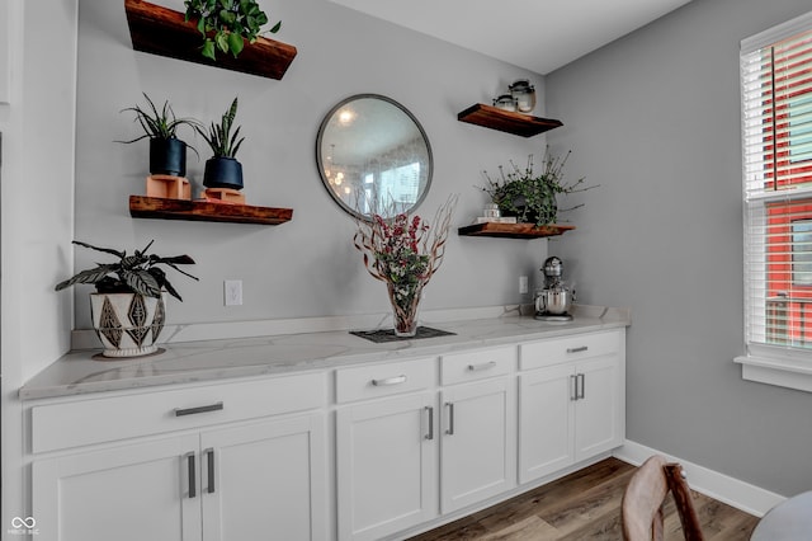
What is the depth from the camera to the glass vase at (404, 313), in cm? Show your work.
Opposite edges: (406, 285), (406, 337)
Real size across the view ~ 25.0 cm
Size in the image = 337 - 285 = 52 px
Focal length ~ 430 px
Depth = focal length * real size / size in the image = 430 * 25.0 / 52 = 206.7 cm
